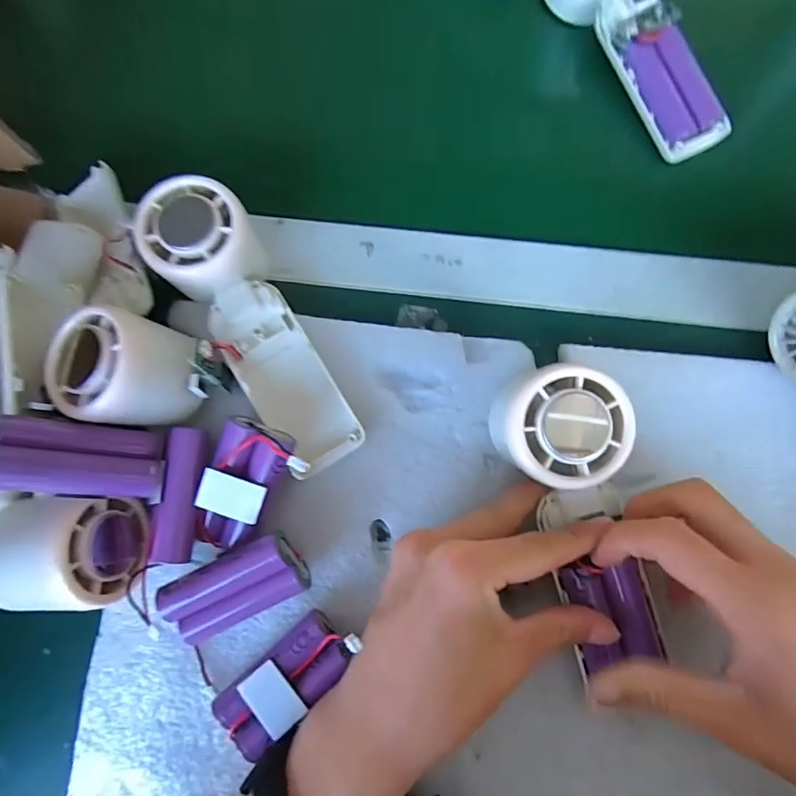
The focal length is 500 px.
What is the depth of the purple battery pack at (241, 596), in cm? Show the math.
Edges: (165, 620), (298, 554)
True size ≈ 7.3 cm
Size in pixels = √((298 - 165)² + (620 - 554)²) = 148 px
Depth = focal length · true size / size in pixels = 500 · 7.3 / 148 = 24.7 cm
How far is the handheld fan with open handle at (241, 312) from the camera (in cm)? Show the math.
Edges: (159, 182), (343, 458)
True size ≈ 18.6 cm
Size in pixels = √((343 - 159)² + (458 - 182)²) = 332 px
Depth = focal length · true size / size in pixels = 500 · 18.6 / 332 = 28.0 cm
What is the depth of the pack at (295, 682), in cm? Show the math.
Edges: (236, 747), (354, 634)
True size ≈ 8.1 cm
Size in pixels = √((354 - 236)² + (747 - 634)²) = 163 px
Depth = focal length · true size / size in pixels = 500 · 8.1 / 163 = 24.8 cm
